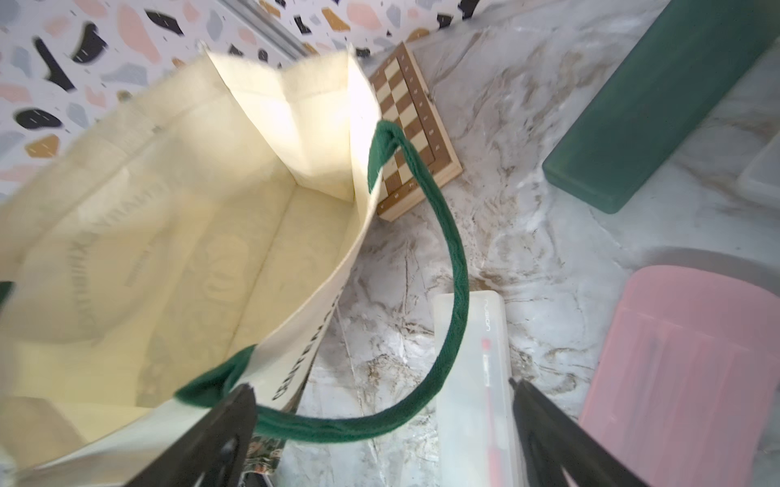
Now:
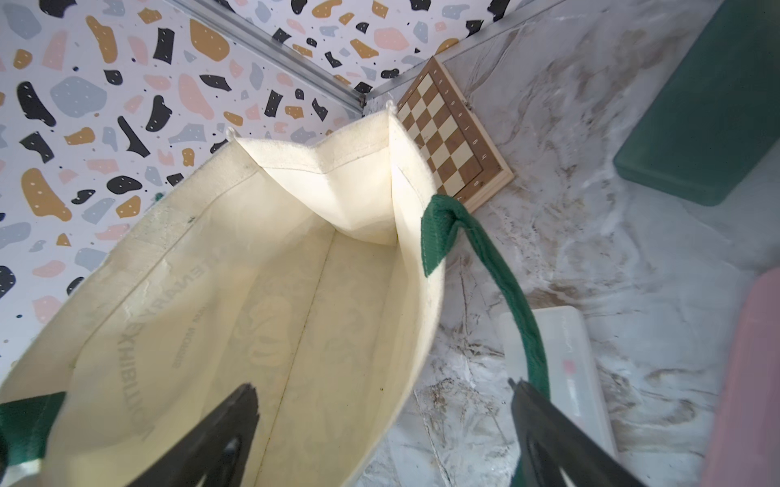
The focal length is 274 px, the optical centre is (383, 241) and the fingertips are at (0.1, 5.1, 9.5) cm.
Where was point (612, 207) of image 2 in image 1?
[538, 207]
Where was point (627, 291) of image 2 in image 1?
[540, 281]
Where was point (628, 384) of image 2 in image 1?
[531, 360]
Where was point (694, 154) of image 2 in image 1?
[601, 167]
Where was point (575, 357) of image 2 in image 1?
[492, 335]
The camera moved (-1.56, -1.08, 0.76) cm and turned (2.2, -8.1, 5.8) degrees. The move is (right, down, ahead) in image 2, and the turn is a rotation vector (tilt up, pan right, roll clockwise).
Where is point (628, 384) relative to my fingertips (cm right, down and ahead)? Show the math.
Match in image 1: (531, 360)
Lens distortion: small, but non-square pixels can throw off triangulation
Depth ≈ 21.4 cm
Right of the camera ≈ 19.2 cm
Down from the camera ≈ 10.5 cm
Offset = (right, down, depth) - fingertips = (19.2, 10.5, 21.4) - (0.1, 5.1, 9.5) = (19.1, 5.4, 11.9) cm
If I closed now, would that point be between the fingertips? no
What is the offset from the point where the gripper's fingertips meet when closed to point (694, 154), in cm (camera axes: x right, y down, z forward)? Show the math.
Match in image 1: (601, 167)
Lens distortion: small
Corrected for the turn = (601, 167) rotated by (-2.2, 8.1, -5.8) degrees = (660, 143)
Disparity in x = 660 - 694 = -34 px
Pixels from centre = 660 - 383 = 277 px
Depth = (focal length * move right - pixels from centre * move ahead) / disparity = (274 * (-1.56) - 277 * 0.76) / (-34) = (-427.44 - 210.52) / (-34) = -637.96 / (-34) = 18.8 cm
Right of the camera ≈ 21.4 cm
Down from the camera ≈ -5.6 cm
Offset = (right, down, depth) - fingertips = (21.4, -5.6, 18.8) - (0.1, 5.1, 9.5) = (21.3, -10.7, 9.3) cm
If I closed now, would that point be between the fingertips? no
